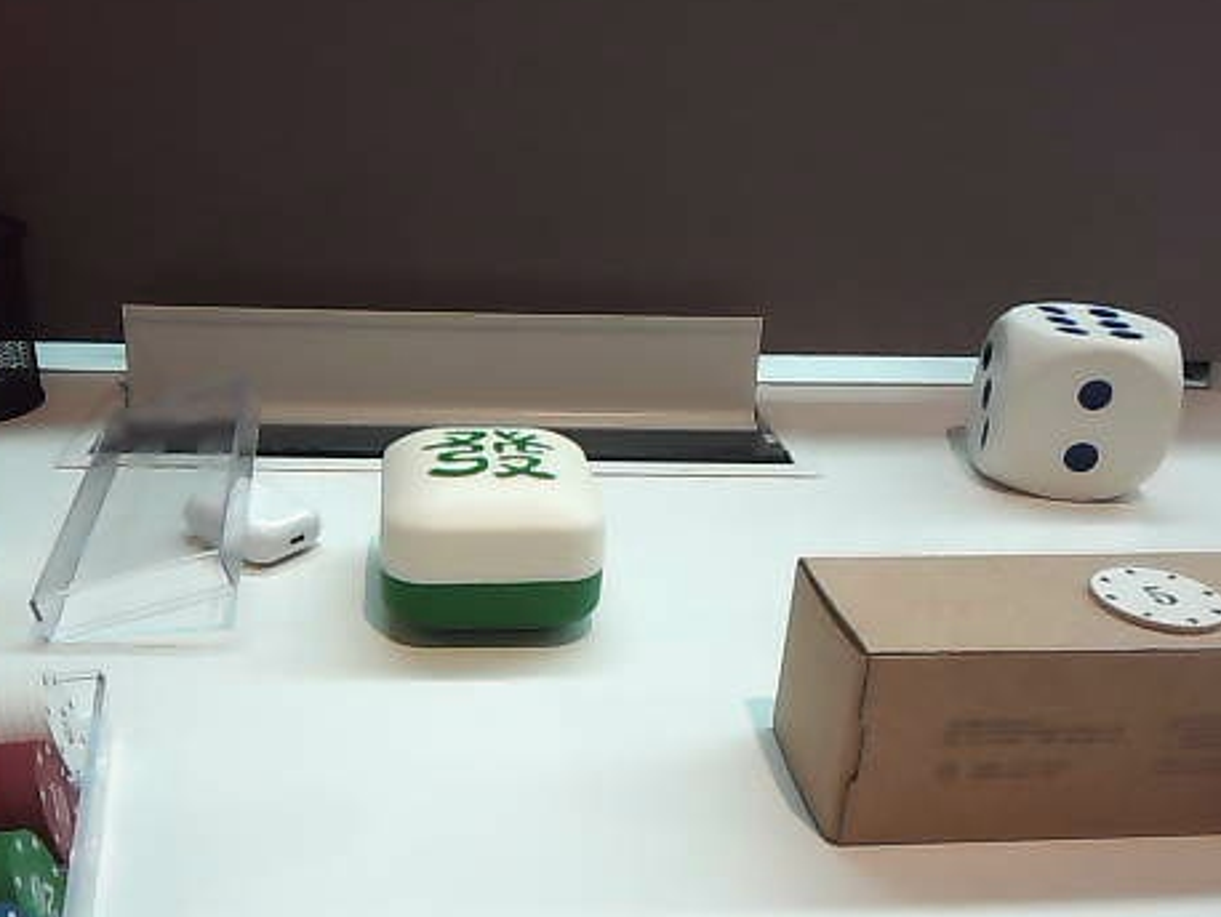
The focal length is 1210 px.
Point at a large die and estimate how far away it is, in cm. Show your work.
Location: (1081, 379)
Edge pixels: (1060, 496), (1092, 304)
Size in pixels = sqrt((1092 - 1060)^2 + (496 - 304)^2) = 195 px
Actual size: about 10.3 cm
Depth = focal length * actual size / size in pixels = 1210 * 10.3 / 195 = 63.9 cm
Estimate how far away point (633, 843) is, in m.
0.37
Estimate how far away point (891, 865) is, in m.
0.36
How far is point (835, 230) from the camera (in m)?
0.72
